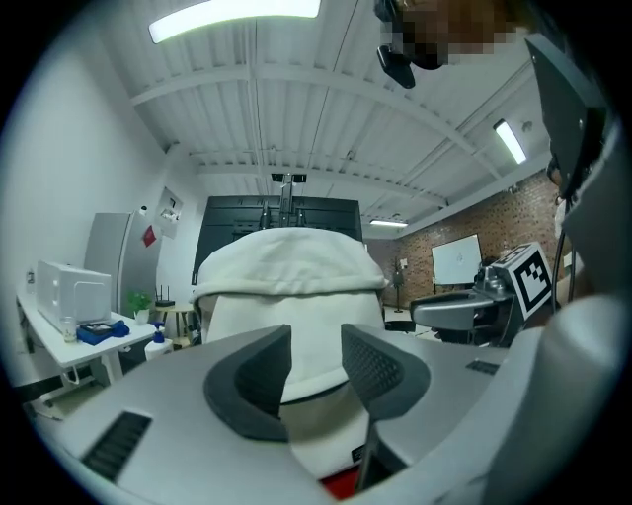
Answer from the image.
Guess how far the surface at 381,147 is from the lens. Report lengths in metres.
2.17 m
Looking at this photo, would you say the surface at 290,321 is nearer to the camera than the surface at 251,371? Reply YES or NO.
NO
Find the depth of the bag at 287,287. Report lengths in metres.
0.22 m
How far is the surface at 381,147 located from the bag at 287,287? Report lengths in metres.
2.92 m
